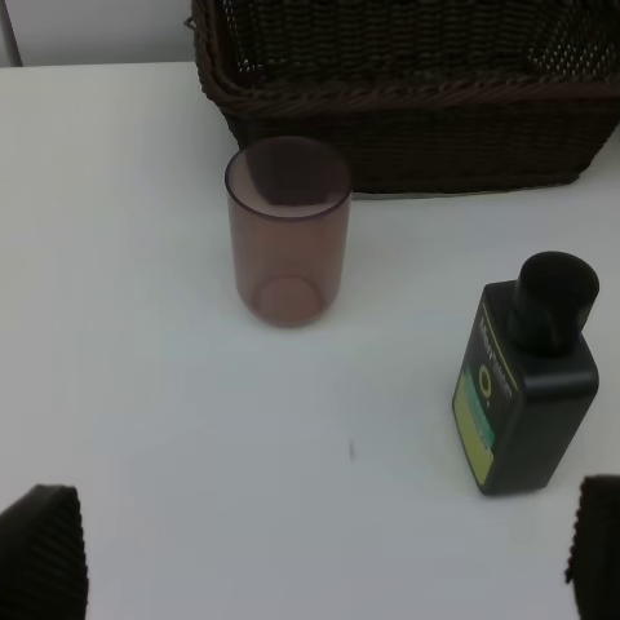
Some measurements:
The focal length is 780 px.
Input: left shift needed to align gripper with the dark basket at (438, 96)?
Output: No.
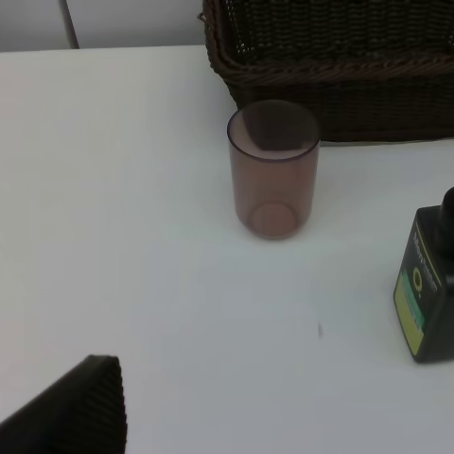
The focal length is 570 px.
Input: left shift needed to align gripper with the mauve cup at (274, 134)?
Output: Yes.
